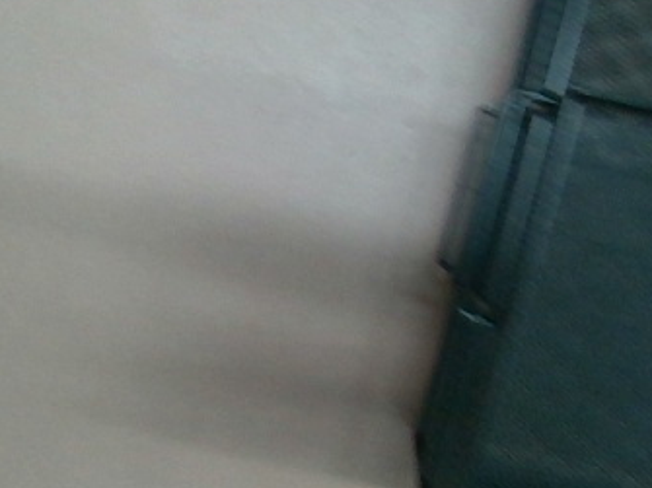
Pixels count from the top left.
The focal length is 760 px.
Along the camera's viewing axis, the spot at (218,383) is 44 cm out.
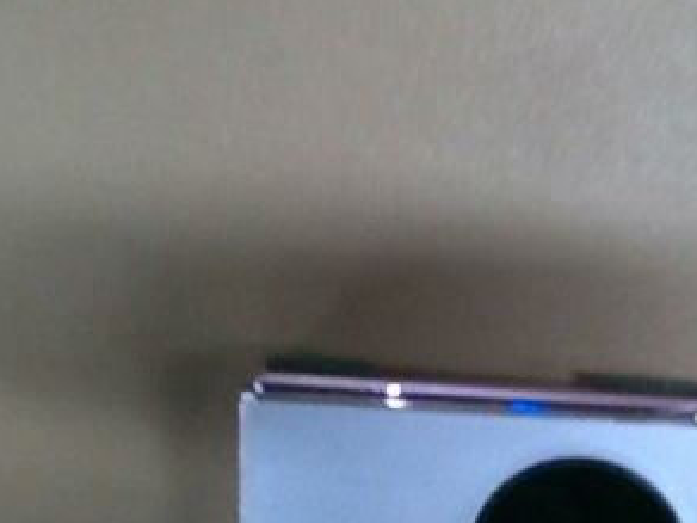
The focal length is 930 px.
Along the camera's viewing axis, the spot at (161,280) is 16 cm out.
